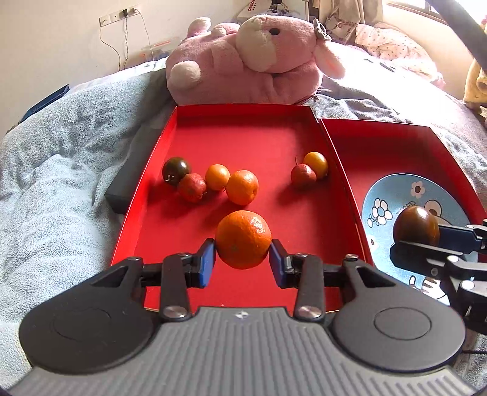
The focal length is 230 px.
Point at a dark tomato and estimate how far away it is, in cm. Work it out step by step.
Location: (176, 170)
Endpoints: (164, 180), (185, 160)
Size in the image = sqrt((185 - 164)**2 + (180 - 160)**2) = 29 px
True size ~ 3.6 cm
Distance from the camera = focal length * true size / size in the image = 230 * 3.6 / 29 = 28.6 cm
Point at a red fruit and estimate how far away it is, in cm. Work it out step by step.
Location: (192, 187)
Endpoints: (182, 178), (202, 197)
Size in the image = sqrt((202 - 182)**2 + (197 - 178)**2) = 28 px
True size ~ 3.2 cm
Distance from the camera = focal length * true size / size in the image = 230 * 3.2 / 28 = 26.3 cm
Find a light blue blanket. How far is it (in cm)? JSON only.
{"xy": [61, 152], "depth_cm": 34.8}
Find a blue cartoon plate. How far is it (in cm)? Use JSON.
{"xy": [393, 195], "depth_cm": 28.1}
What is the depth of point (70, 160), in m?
0.362
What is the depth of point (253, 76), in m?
0.426
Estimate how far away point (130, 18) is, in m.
1.267
